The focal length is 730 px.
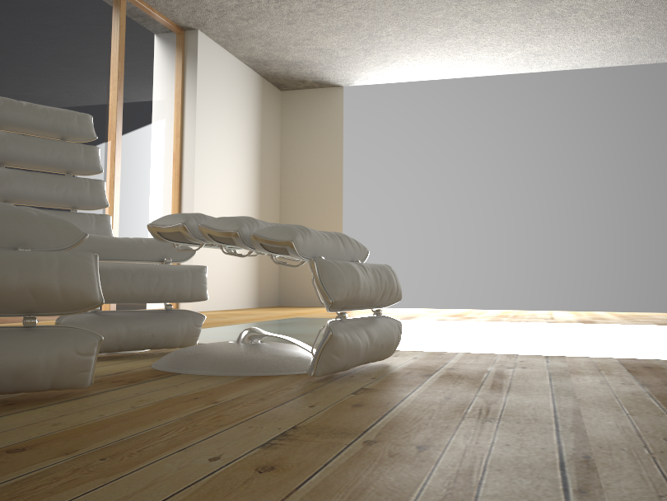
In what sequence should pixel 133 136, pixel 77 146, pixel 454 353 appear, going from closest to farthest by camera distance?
pixel 454 353
pixel 77 146
pixel 133 136

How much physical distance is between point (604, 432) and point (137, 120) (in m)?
4.98

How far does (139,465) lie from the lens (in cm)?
95

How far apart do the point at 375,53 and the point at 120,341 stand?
520cm

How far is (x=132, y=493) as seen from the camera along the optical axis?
83 centimetres

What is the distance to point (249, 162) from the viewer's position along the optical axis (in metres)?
7.39

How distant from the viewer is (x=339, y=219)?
316 inches

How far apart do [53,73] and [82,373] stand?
3652 mm

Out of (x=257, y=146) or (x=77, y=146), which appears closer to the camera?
(x=77, y=146)

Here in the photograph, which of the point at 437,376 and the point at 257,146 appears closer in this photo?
the point at 437,376

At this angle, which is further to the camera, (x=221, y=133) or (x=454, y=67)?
(x=454, y=67)

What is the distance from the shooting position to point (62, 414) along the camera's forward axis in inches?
51.8

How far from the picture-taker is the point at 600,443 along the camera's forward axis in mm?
1123

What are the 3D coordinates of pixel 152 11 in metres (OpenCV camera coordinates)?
(-1.46, -1.92, 5.78)

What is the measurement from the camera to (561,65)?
728cm

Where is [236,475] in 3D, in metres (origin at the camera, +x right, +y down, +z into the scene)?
(-0.12, 0.28, 0.91)

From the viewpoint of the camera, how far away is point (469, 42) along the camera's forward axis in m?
6.60

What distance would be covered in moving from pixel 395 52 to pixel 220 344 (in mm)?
5314

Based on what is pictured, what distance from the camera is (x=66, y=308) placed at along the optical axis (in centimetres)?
150

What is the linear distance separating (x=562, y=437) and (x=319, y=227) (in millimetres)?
6961

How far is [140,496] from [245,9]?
548cm

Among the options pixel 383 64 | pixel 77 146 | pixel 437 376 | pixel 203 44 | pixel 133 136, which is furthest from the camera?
pixel 383 64

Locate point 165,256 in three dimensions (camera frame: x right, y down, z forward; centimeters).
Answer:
(-58, 2, 253)
